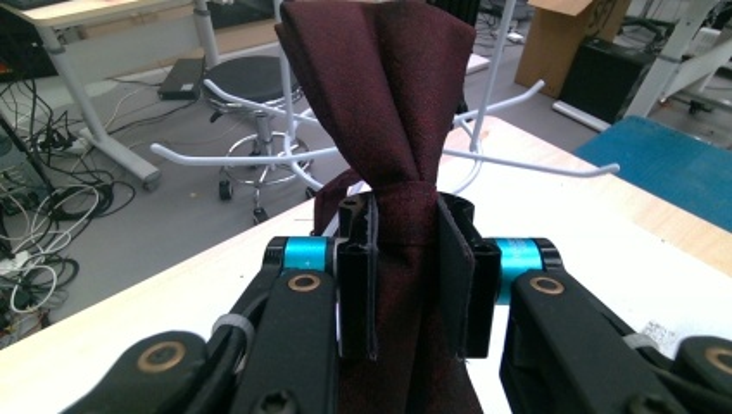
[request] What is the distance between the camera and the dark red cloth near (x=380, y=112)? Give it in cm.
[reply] I'd say 9.6 cm.
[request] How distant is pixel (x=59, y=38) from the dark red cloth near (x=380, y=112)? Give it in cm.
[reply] About 167.3 cm.
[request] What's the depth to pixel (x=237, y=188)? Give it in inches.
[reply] Pixel (x=237, y=188) sits about 57.0 in away.
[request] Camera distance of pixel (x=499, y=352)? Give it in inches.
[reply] Approximately 12.7 in.
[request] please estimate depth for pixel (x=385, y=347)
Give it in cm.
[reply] Approximately 9.2 cm.
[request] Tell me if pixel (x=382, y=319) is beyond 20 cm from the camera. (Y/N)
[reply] N.
